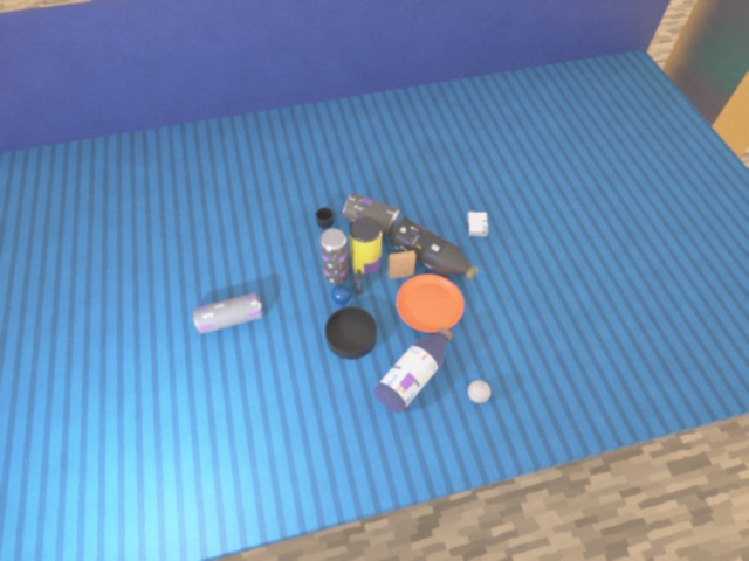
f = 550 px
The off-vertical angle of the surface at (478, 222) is 90 degrees.
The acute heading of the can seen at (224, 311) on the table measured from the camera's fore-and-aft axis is 72 degrees.
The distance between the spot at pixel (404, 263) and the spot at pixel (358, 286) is 109 mm.
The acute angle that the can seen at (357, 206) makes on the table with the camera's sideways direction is 25 degrees.
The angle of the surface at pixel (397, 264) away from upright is 1 degree.
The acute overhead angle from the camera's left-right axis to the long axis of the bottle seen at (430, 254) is 36 degrees.
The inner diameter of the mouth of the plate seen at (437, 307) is 138 mm.
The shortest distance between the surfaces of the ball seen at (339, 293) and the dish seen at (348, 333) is 17 mm.
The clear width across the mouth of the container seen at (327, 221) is 38 mm.
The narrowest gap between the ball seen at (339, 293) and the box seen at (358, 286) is 12 mm.
